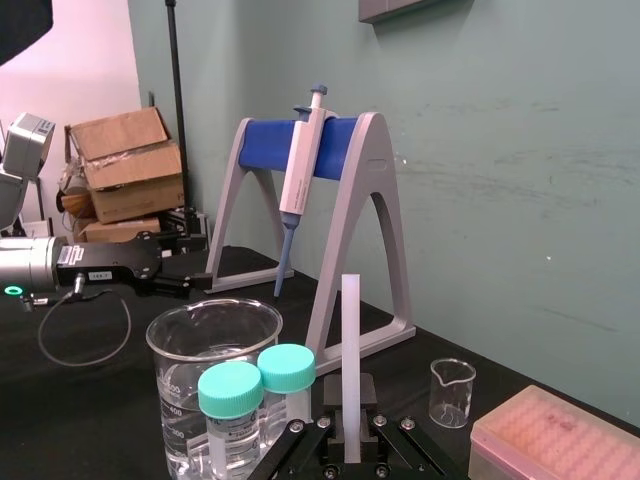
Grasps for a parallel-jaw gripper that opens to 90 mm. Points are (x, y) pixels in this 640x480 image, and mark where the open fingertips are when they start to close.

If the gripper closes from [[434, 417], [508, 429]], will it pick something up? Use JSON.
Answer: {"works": false, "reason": "slips"}

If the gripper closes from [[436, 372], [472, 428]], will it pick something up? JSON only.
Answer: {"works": true}

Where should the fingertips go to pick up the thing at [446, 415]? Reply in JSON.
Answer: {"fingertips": [[416, 390], [484, 405]]}

